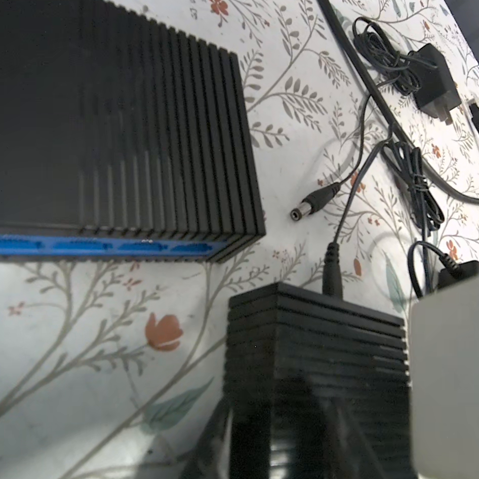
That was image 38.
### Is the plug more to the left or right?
right

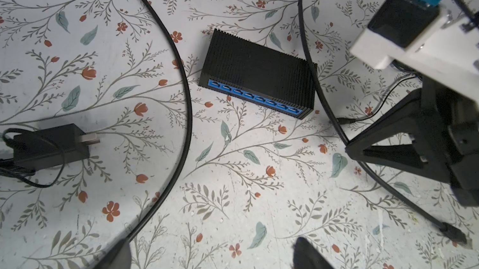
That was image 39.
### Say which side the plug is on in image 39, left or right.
left

